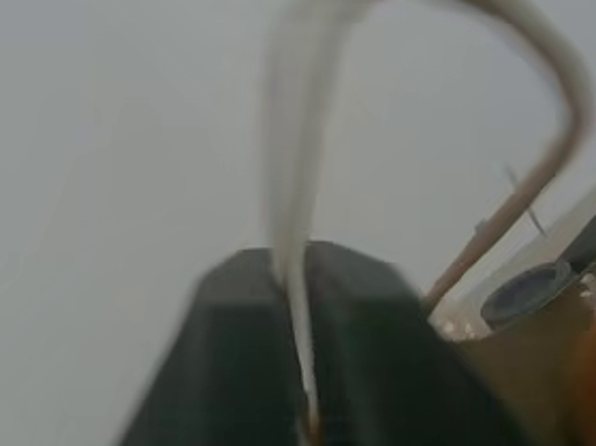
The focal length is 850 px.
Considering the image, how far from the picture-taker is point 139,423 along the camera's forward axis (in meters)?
0.070

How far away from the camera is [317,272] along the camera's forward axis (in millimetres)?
86

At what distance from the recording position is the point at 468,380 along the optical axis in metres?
0.073

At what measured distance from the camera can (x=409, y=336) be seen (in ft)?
0.248

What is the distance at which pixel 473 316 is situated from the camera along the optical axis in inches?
24.87
